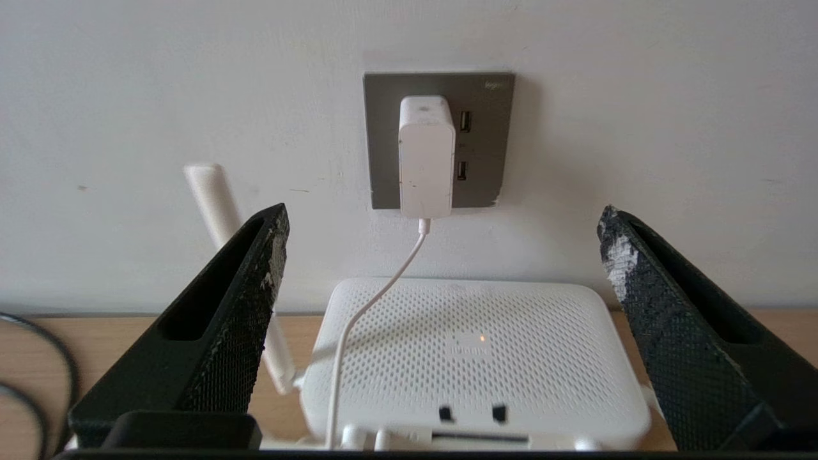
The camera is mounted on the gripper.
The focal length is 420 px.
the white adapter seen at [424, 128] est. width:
27 millimeters.
